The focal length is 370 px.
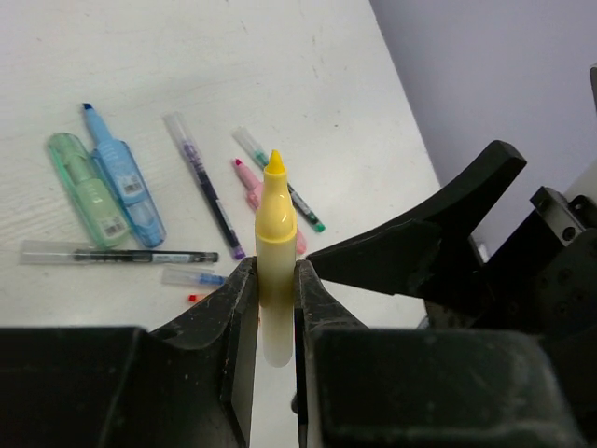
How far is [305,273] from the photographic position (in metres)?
0.12

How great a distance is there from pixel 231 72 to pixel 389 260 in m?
0.26

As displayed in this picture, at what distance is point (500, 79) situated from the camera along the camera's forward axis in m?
0.54

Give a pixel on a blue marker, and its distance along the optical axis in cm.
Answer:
(126, 187), 27.2 cm

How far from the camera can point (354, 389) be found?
31 mm

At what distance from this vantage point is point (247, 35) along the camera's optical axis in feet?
1.26

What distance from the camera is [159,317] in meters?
0.29

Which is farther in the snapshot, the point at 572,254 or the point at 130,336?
the point at 572,254

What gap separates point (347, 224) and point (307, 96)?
6.27 inches

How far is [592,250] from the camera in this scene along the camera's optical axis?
118 mm

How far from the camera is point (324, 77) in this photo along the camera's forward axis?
0.46m

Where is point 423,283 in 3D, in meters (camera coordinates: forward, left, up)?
(0.212, -0.076, -0.032)

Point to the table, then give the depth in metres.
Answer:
(141, 48), 0.308 metres

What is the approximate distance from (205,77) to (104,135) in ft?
0.40

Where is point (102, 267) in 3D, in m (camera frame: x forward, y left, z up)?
(0.266, 0.139, -0.029)

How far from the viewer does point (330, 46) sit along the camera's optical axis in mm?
473

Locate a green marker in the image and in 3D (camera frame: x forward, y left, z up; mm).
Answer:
(89, 187), at (256, 143, 28)

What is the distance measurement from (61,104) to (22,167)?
0.179 feet

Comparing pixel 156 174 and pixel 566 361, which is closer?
pixel 566 361

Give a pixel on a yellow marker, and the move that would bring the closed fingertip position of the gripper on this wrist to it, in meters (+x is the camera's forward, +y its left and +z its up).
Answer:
[277, 210], offset (-0.030, -0.001, 0.022)

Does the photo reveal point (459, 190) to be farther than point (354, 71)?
No
